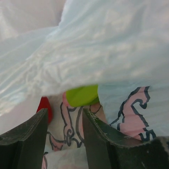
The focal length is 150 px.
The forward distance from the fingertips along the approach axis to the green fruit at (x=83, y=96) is 3.6 centimetres.
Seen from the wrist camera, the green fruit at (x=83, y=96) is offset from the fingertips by 2.3 centimetres to the right.
